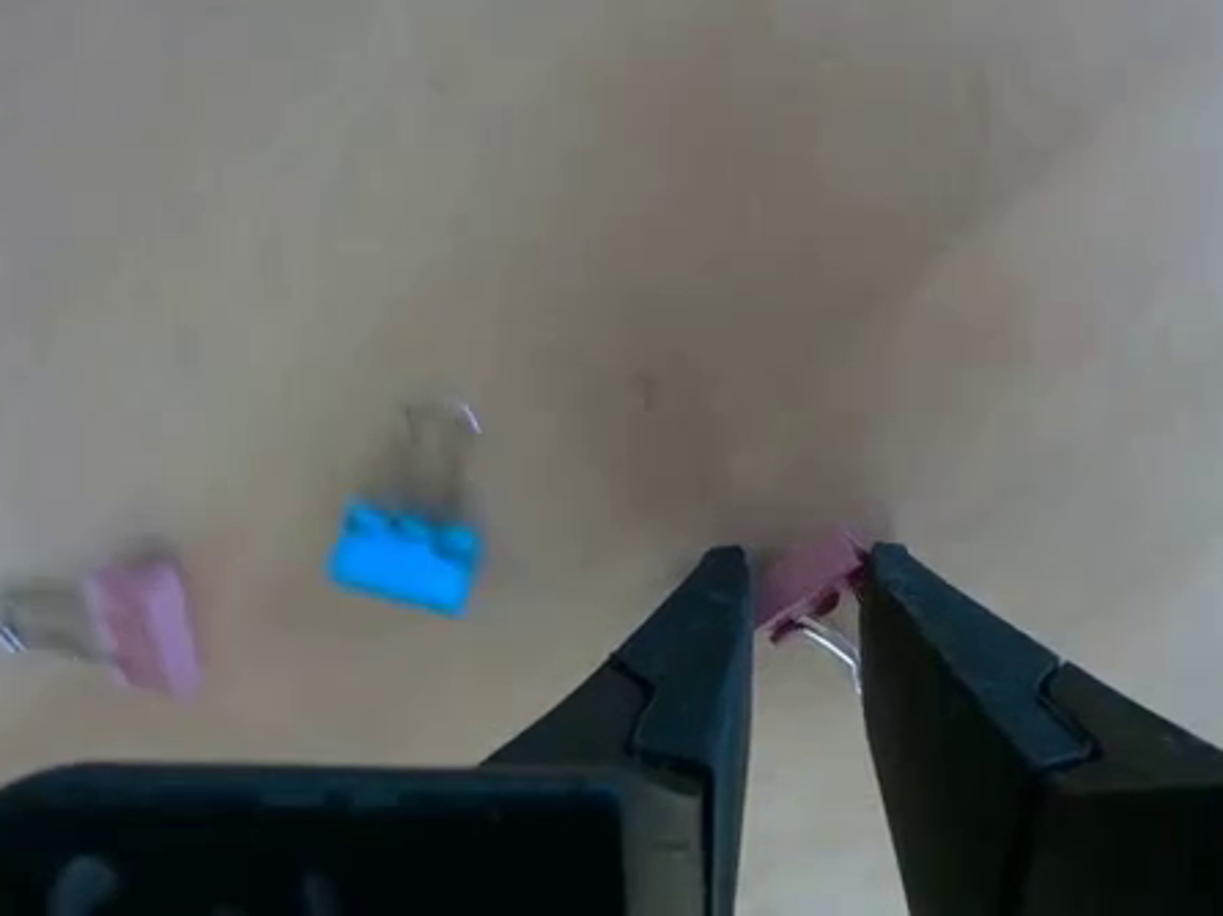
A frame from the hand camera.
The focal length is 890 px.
Suppose the blue clip at pixel (x=404, y=558) gets packed so it sits right over the pink binder clip at pixel (x=113, y=618). In the photo, does the blue clip at pixel (x=404, y=558) move left or right?
Left

If the blue clip at pixel (x=404, y=558) slid into the pink binder clip at pixel (x=113, y=618), which way would the pink binder clip at pixel (x=113, y=618) get knocked from the camera's view, left or right?
Left

